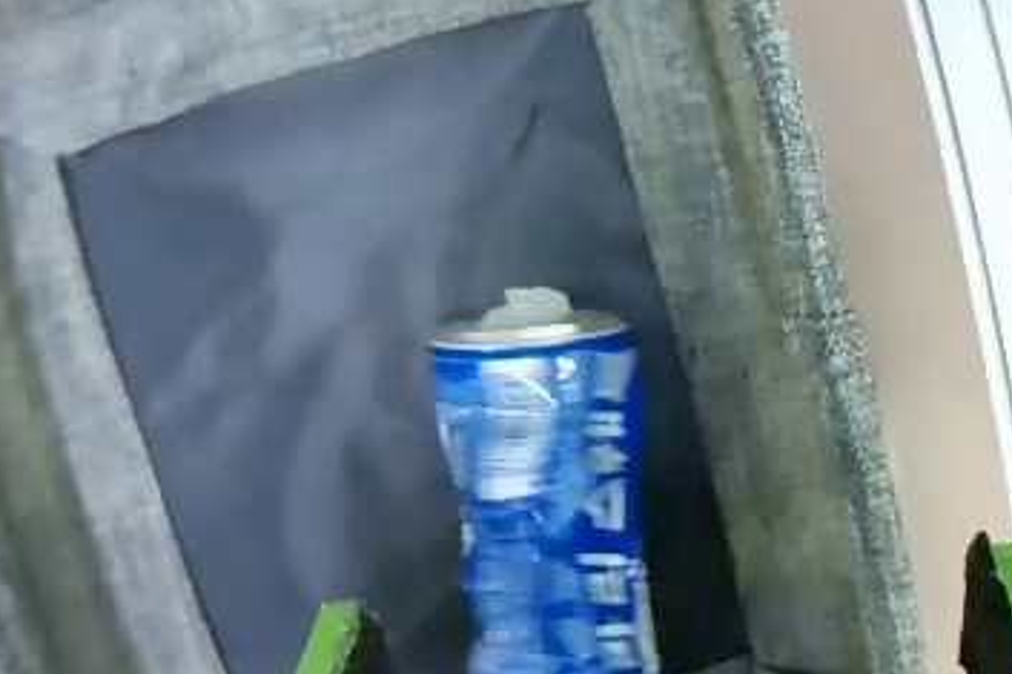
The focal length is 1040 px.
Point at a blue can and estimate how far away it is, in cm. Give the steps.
Location: (534, 380)
Edge pixels: (462, 555), (639, 541)
Size in the image = √((639 − 462)² + (555 − 541)²) = 178 px
Real size ≈ 4.5 cm
Depth = focal length × real size / size in the image = 1040 × 4.5 / 178 = 26.3 cm
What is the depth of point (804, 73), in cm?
29.7
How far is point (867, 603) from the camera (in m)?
0.244
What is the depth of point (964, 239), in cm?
45.3
